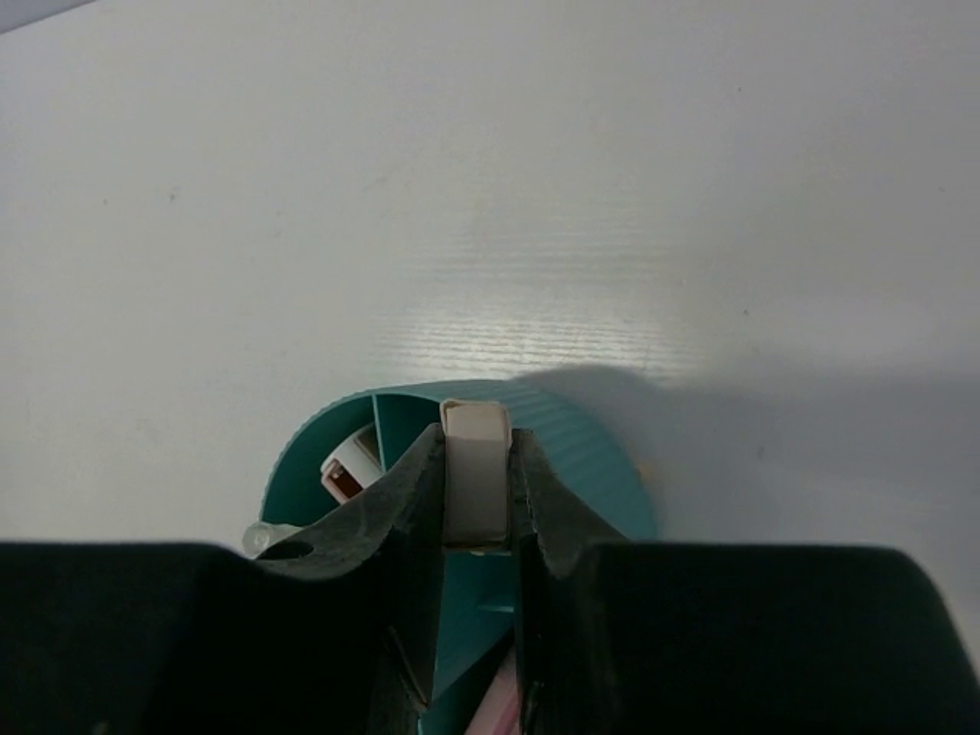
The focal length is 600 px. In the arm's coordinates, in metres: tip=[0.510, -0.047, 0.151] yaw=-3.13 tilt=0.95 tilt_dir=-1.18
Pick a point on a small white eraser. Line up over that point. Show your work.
Small white eraser: pixel (475, 460)
Going straight down, the gripper lands at: (629, 403)
Offset right in the image ~ 0.010 m (measured parallel to the ground, though from here the point appears left of the landing spot)
Offset up in the image ~ -0.001 m
Image right, in the arm's axes = (cos(yaw), sin(yaw)) = (cos(-3.13), sin(-3.13)) = (-1.000, -0.012)
Image up, in the arm's axes = (-sin(yaw), cos(yaw)) = (0.012, -1.000)
Move = offset right * image right + offset up * image up = 0.010 * (-1.000, -0.012) + (-0.001) * (0.012, -1.000) = (-0.010, 0.001) m
Target = tip + move = (0.510, -0.047) + (-0.010, 0.001) = (0.500, -0.046) m
Length of the move = sqrt((-0.010)**2 + 0.001**2) = 0.010 m
Already lined up (within 0.02 m)? 0.010 < 0.02, so yes
